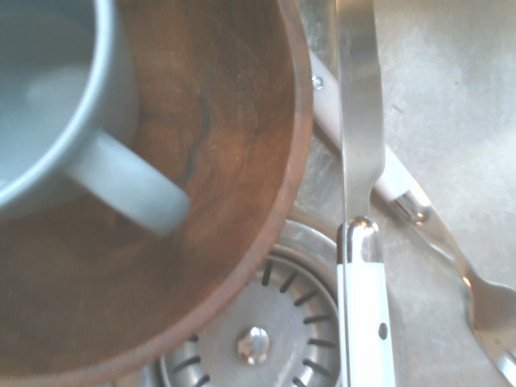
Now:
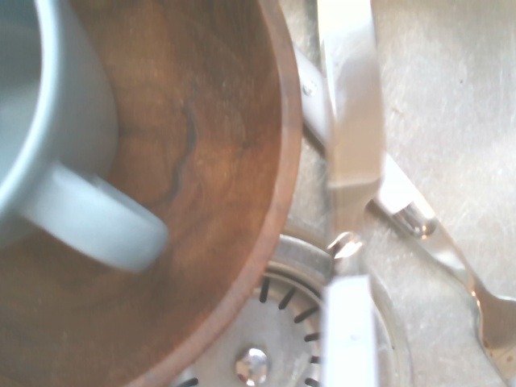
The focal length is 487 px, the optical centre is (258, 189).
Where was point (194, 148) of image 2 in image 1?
[209, 135]
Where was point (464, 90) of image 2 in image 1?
[459, 91]
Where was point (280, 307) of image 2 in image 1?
[281, 291]
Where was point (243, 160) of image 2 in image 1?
[254, 145]
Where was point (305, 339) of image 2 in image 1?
[304, 322]
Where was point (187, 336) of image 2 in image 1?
[202, 300]
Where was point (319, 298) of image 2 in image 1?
[320, 282]
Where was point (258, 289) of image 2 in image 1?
[260, 273]
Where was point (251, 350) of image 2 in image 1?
[252, 330]
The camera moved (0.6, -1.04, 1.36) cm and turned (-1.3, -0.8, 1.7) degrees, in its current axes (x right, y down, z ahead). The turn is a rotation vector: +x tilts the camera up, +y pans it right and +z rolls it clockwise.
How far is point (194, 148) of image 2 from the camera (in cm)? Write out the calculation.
Same point in image 1: (209, 135)
Lens distortion: small
Without the rotation = (209, 135) rotated by (1.3, 0.8, -1.7) degrees = (214, 125)
Shift in y = 125 - 148 = -23 px
Pixels from centre = 125 - 189 = -64 px
Depth = (focal length * move down - pixels from centre * move ahead) / shift = (487 * (-1.04) - (-64) * 1.36) / (-23) = (-506.48 - (-87.04)) / (-23) = -419.44 / (-23) = 18.2 cm
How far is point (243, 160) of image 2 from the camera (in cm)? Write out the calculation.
Same point in image 1: (254, 145)
Lens distortion: small
Without the rotation = (254, 145) rotated by (1.3, 0.8, -1.7) degrees = (259, 134)
Shift in y = 134 - 160 = -26 px
Pixels from centre = 134 - 189 = -55 px
Depth = (focal length * move down - pixels from centre * move ahead) / shift = (487 * (-1.04) - (-55) * 1.36) / (-26) = (-506.48 - (-74.8)) / (-26) = -431.68 / (-26) = 16.6 cm
